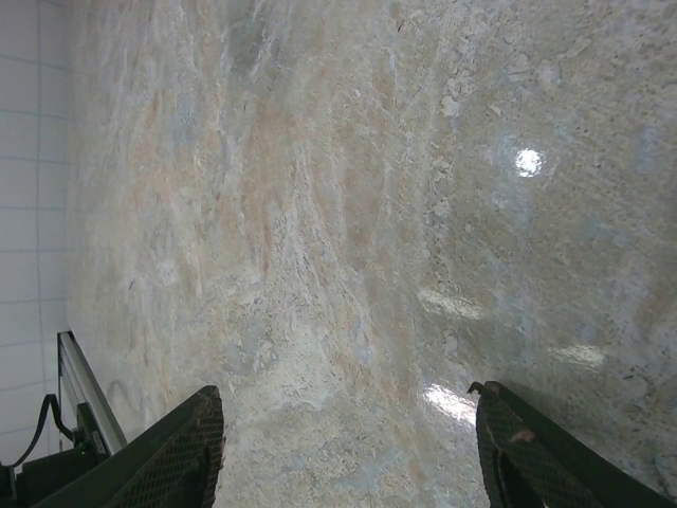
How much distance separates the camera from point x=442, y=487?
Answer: It's 0.108 m away.
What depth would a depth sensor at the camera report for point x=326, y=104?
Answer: 0.139 m or so.
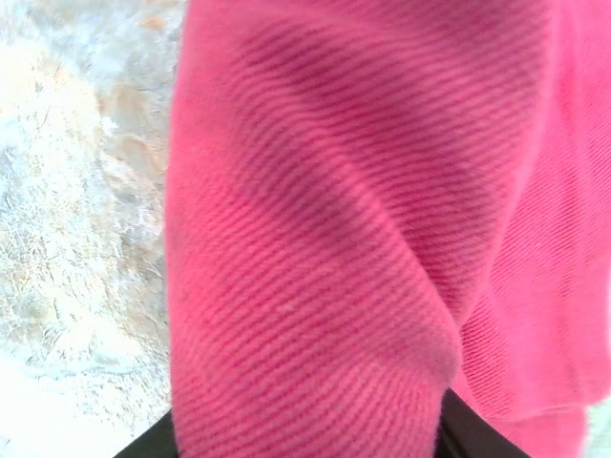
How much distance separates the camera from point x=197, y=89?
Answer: It's 0.078 m away.
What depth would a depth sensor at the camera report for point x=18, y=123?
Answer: 0.119 m or so.
